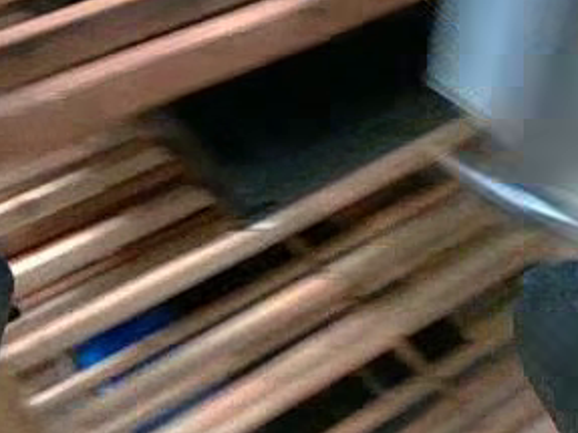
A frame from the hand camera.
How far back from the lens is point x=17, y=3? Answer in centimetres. about 26.8 centimetres
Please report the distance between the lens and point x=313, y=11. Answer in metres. about 0.249 metres
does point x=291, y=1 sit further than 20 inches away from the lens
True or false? false
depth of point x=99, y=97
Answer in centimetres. about 22.0 centimetres
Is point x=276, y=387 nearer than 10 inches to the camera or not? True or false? false
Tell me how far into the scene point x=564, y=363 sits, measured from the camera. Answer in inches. about 3.8 inches
